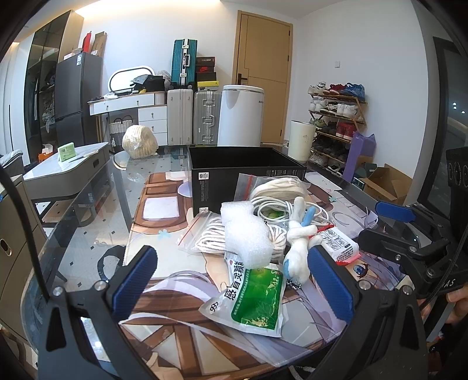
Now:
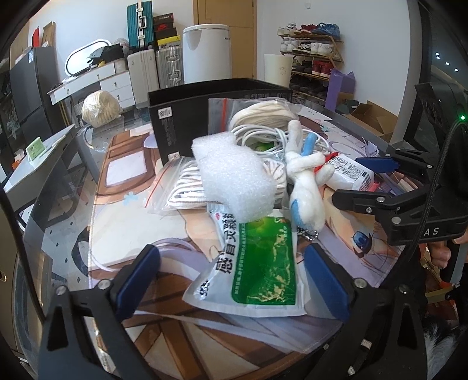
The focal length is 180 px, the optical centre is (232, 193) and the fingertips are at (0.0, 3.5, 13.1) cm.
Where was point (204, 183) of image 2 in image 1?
[227, 238]
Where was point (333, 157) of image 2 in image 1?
[326, 229]
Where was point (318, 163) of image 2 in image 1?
[310, 233]
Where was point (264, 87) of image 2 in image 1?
[283, 164]
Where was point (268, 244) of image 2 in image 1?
[263, 286]
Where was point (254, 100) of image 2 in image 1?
[272, 177]
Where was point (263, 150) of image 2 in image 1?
[274, 218]
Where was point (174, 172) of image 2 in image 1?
[202, 223]
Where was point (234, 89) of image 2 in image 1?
[259, 165]
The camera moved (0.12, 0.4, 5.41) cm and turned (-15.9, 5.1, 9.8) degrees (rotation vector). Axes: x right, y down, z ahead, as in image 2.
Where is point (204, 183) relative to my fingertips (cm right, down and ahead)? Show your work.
Match in image 1: (227, 238)
Lens distortion: small
Corrected for the turn = (227, 238) rotated by (15.9, -5.1, -9.8) degrees = (215, 189)
Disparity in x = 215 - 204 = 11 px
Pixels from centre = 215 - 232 = -17 px
Depth = (focal length * move right - pixels from centre * move ahead) / disparity = (180 * 0.12 - (-17) * 5.41) / 11 = (21.6 - (-91.97)) / 11 = 113.57 / 11 = 10.3 cm
Right of the camera = (x - centre x) * depth / focal length = (204 - 232) * 10.3 / 180 = -1.6 cm
Down from the camera = (y - centre y) * depth / focal length = (183 - 193) * 10.3 / 180 = -0.6 cm
Offset = (right, down, depth) - fingertips = (-1.6, -0.6, 10.3) - (0.0, 3.5, 13.1) = (-1.6, -4.1, -2.8) cm
Between the fingers? no
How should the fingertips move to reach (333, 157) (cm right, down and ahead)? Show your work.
Match in image 1: (326, 229)
Lens distortion: too large to triangulate
Depth: about 17.0 cm
Right of the camera: about 10.8 cm
Down from the camera: about -3.9 cm
Offset = (right, down, depth) - fingertips = (10.8, -3.9, 17.0) - (0.0, 3.5, 13.1) = (10.8, -7.4, 3.9) cm
Between the fingers? no
